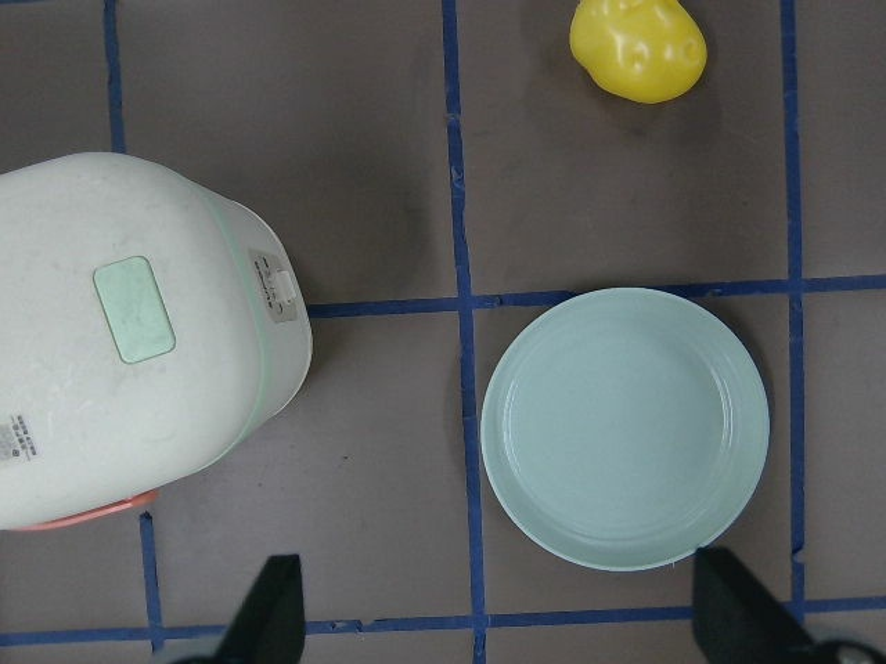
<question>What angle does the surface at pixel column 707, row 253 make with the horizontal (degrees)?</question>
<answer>0 deg</answer>
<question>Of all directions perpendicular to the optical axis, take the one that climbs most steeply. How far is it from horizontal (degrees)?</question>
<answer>5 deg</answer>
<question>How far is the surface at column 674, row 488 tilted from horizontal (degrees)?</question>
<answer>2 deg</answer>
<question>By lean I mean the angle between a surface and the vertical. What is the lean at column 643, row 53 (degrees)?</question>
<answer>72 deg</answer>
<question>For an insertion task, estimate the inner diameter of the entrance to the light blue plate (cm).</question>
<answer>18.9 centimetres</answer>
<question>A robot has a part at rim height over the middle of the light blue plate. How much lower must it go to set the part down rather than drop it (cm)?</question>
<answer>1.3 centimetres</answer>
